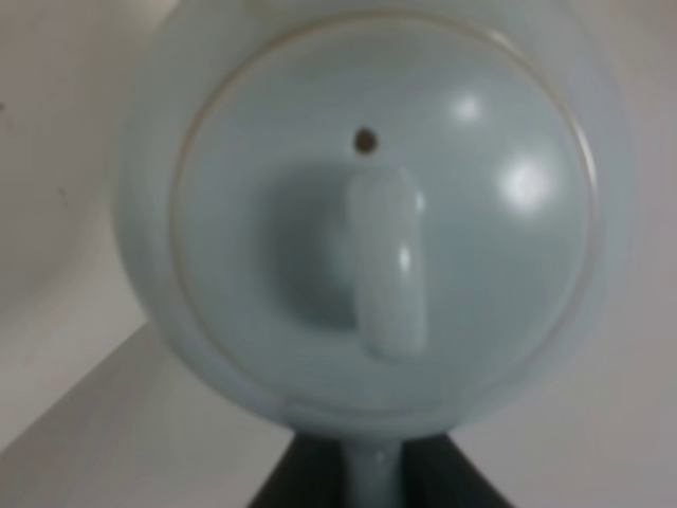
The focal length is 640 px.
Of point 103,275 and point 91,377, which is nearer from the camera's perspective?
point 103,275

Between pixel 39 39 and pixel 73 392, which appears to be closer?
pixel 39 39

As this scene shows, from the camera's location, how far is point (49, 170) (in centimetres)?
19.3

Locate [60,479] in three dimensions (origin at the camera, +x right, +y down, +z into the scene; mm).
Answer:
(-145, 116, 337)

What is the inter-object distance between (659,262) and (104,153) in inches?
12.11

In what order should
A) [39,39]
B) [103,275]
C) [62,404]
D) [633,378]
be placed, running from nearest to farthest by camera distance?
[39,39]
[103,275]
[62,404]
[633,378]

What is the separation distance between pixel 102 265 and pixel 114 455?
15.1 cm

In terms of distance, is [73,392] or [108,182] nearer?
[108,182]

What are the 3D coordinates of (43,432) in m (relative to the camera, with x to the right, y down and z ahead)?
(-0.135, 0.080, 0.296)

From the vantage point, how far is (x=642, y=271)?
0.37 m

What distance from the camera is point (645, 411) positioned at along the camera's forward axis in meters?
0.38

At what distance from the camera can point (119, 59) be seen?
0.19 m

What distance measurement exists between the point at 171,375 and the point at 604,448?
0.25 meters

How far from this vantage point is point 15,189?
0.19 m

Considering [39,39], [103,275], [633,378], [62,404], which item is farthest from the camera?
[633,378]

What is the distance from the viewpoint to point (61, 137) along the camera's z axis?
7.40 inches

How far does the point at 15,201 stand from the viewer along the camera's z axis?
0.623 feet

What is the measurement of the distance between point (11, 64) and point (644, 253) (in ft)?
1.09

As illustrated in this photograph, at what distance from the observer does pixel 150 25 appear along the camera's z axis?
188 mm

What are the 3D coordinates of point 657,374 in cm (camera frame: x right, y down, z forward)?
(18.2, 6.8, 37.5)

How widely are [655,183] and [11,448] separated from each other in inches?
14.04

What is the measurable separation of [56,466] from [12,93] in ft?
0.74

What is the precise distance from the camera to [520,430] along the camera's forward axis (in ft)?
1.24
